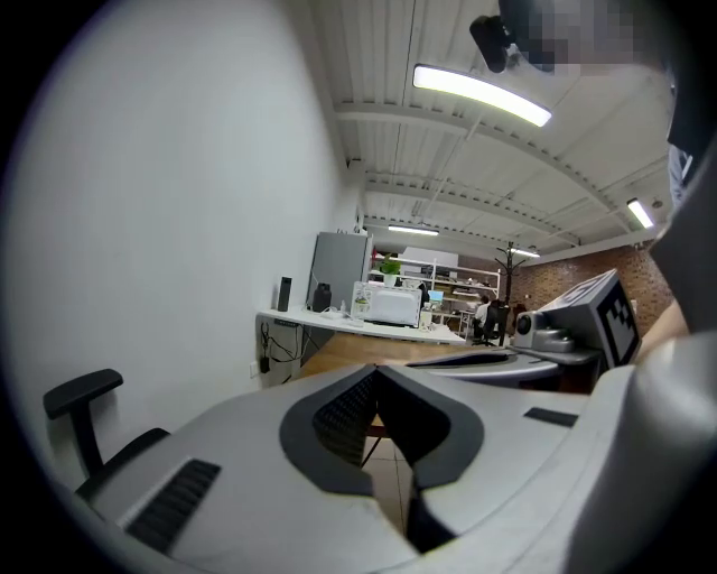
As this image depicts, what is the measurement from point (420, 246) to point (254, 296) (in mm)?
3705

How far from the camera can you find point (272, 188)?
822 mm

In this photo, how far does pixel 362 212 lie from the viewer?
2765 mm

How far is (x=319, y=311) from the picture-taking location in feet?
3.90

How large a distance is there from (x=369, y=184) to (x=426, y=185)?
0.99 m

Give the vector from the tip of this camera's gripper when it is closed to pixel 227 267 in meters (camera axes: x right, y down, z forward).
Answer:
(-0.651, -0.115, 0.514)

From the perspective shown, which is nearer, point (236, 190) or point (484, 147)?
point (236, 190)

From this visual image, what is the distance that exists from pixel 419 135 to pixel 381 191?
1.19 meters

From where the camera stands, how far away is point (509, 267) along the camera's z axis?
5.376 ft

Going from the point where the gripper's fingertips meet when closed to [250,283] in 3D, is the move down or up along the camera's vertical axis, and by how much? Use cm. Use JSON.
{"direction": "up", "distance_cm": 4.3}

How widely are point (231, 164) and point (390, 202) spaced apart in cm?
318.4

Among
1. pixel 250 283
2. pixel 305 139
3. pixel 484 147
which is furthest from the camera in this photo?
pixel 484 147

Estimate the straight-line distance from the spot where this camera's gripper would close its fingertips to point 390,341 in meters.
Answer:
0.73

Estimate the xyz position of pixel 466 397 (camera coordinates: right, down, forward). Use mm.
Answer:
(39, 48, 56)

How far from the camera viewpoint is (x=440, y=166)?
6.816 ft

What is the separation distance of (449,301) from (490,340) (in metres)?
1.30

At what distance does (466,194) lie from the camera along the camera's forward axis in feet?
8.43

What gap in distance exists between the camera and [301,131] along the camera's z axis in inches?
35.87

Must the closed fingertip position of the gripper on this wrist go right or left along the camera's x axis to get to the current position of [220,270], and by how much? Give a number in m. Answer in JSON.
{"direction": "left", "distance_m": 0.656}

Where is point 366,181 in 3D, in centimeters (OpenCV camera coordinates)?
(-8.1, -176.9, 272.9)

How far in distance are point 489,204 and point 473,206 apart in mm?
370

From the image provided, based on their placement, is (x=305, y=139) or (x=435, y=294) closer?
(x=305, y=139)

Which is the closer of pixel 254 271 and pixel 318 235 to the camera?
pixel 254 271

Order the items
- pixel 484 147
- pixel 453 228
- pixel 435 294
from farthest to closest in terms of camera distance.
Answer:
pixel 453 228 > pixel 435 294 > pixel 484 147

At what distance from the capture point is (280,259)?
1.05m

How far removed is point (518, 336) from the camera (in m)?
0.12

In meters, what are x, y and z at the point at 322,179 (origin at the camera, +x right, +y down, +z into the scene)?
(-0.475, -0.976, 1.452)
